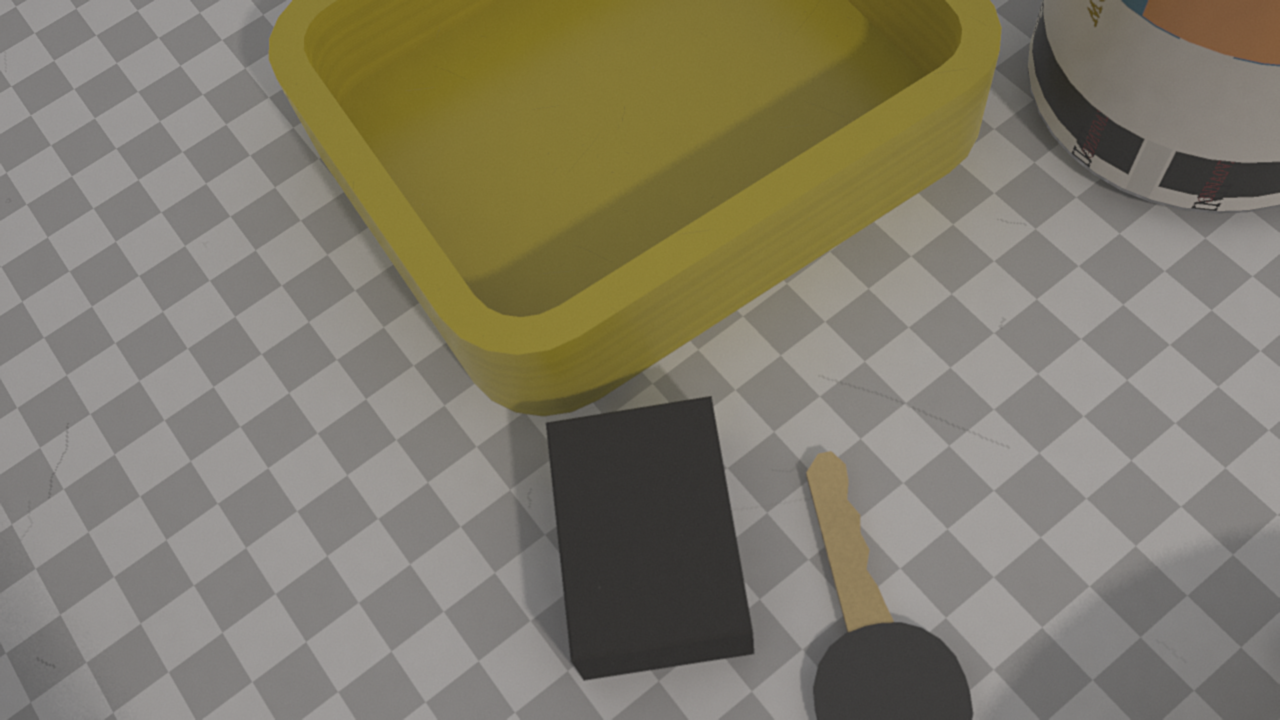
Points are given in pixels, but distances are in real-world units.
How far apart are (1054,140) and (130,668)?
200 millimetres

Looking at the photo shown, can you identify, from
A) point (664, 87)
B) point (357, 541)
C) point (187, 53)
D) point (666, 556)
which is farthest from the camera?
point (187, 53)

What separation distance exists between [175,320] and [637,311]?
99 mm

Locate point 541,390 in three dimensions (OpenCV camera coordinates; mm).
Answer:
(-18, 5, 215)

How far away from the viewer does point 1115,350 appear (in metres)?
0.220

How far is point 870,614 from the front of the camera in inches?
7.89

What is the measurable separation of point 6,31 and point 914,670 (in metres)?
0.247

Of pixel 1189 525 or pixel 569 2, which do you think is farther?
pixel 569 2

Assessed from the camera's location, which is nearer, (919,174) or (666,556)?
(666,556)

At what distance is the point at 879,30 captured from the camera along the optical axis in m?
0.254

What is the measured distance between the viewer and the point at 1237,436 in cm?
21.0

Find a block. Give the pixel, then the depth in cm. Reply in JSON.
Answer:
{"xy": [647, 540], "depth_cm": 19.6}

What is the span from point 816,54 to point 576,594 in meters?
0.127

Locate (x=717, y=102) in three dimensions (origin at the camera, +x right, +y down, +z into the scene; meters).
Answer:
(0.016, -0.053, 0.250)

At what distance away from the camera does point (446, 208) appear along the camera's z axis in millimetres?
244

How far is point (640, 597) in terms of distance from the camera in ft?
0.629

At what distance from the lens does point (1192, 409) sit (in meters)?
0.213

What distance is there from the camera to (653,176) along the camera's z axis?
0.243 meters
